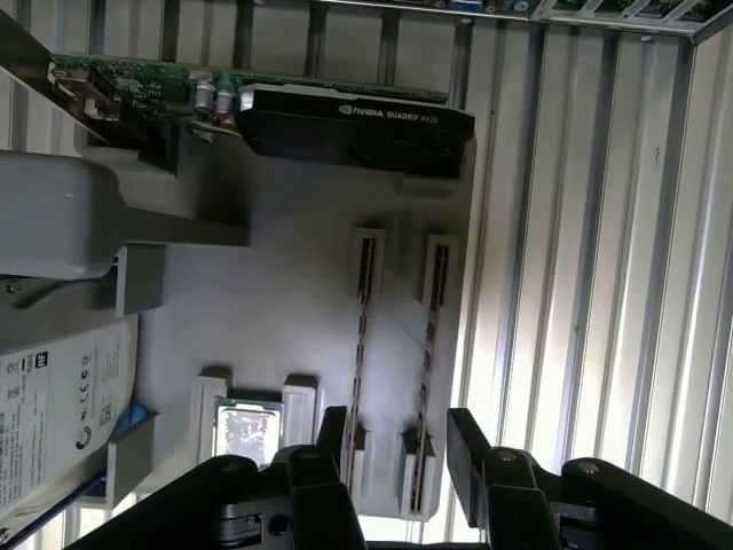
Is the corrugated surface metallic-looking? Yes, the corrugated surface looks metallic.
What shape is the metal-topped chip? It is roughly square.
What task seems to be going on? A gripper seems to be handling or sorting computer parts on a gray fixture.
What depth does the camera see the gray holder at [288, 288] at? Approximately 241 mm
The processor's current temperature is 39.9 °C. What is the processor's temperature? The processor's temperature is 39.9 °C.
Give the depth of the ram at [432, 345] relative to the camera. Approximately 241 mm
